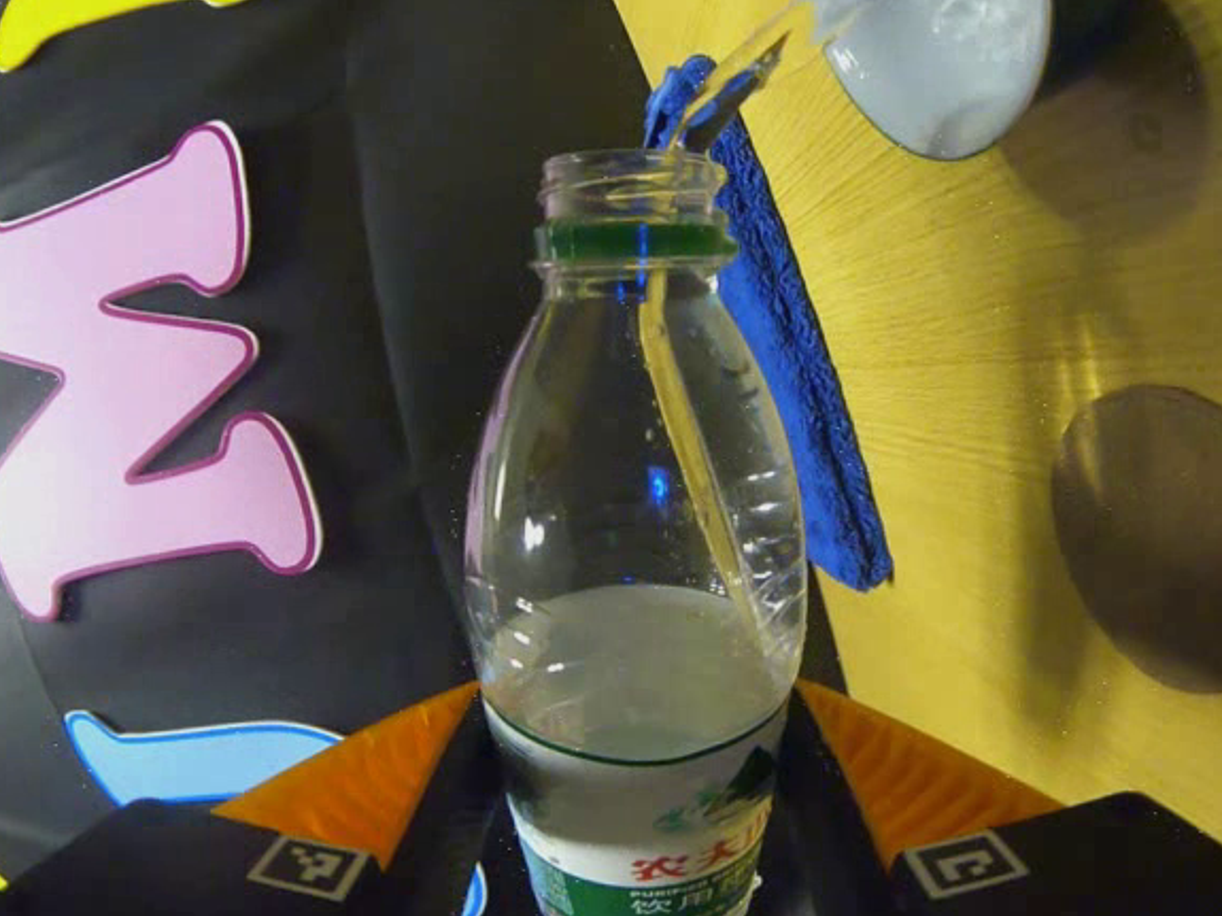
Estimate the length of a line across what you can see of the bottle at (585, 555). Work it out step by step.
Actual span ~ 5.5 cm
Edge pixels: (466, 555), (804, 555)
Span in the image = 804 - 466 = 338 px
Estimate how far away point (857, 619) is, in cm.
43.1
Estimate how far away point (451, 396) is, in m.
0.443
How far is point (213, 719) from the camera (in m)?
0.373
